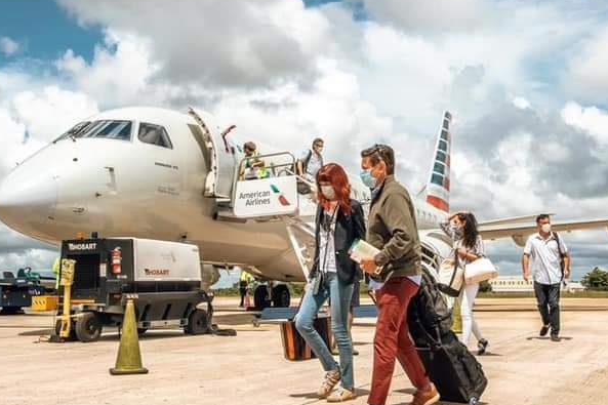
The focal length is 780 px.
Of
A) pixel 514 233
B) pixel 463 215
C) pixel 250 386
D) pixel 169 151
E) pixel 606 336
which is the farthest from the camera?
pixel 514 233

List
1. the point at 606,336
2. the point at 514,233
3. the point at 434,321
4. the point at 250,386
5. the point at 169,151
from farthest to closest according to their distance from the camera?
the point at 514,233 > the point at 169,151 > the point at 606,336 > the point at 250,386 > the point at 434,321

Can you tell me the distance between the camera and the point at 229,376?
7.36 metres

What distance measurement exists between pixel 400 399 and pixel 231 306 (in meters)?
27.2

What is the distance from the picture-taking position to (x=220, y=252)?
17643 mm

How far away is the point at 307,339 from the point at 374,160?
156 cm

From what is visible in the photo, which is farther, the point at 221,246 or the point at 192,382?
the point at 221,246

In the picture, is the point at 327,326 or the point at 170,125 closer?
the point at 327,326

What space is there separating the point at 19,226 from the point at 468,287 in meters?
7.54

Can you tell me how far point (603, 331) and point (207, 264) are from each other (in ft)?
30.2

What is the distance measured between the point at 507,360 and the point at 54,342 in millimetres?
6591

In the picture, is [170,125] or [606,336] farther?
[170,125]

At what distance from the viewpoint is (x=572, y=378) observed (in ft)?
23.3

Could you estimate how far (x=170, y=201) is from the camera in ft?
48.1

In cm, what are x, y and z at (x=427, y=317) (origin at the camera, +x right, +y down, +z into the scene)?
(87, 81, 551)

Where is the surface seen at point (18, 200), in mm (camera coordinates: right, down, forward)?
(-4501, -35, 12382)

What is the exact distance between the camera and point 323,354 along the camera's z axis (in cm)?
608

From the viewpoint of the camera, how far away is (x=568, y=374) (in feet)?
24.3

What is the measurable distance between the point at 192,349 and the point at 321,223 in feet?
15.8

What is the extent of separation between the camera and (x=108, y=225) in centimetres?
1352

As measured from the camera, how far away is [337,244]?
5885 mm

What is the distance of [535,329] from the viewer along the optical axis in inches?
564

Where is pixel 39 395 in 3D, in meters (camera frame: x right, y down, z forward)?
(-2.11, 1.53, 6.32)
